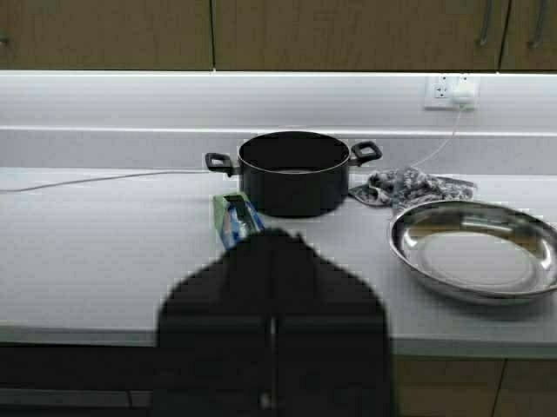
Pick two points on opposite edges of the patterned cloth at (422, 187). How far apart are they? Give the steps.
Physical size ≈ 26.1 cm
Edges: (352, 196), (472, 182)
Size in pixels = √((472 - 352)² + (196 - 182)²) = 121 px
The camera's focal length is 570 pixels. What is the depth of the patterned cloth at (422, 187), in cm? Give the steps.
Depth = focal length · physical size / size in pixels = 570 · 26.1 / 121 = 123.0 cm
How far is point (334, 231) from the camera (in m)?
1.039
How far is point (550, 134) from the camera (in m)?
1.203
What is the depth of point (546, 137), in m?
1.198
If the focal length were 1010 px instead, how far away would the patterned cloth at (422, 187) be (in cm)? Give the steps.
Depth = focal length · physical size / size in pixels = 1010 · 26.1 / 121 = 217.9 cm
